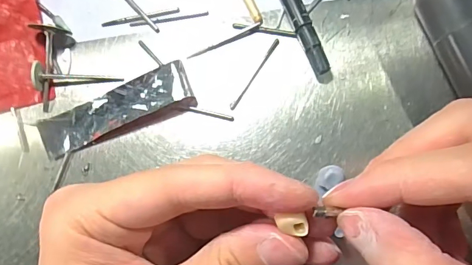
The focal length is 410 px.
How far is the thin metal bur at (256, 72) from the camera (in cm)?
21.9
